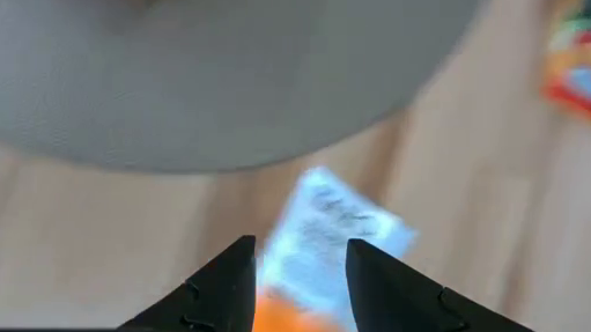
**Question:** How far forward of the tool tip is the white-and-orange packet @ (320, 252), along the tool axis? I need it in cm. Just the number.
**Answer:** 5

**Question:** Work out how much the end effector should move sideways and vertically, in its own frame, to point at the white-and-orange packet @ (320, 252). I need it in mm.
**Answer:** right 10, down 29

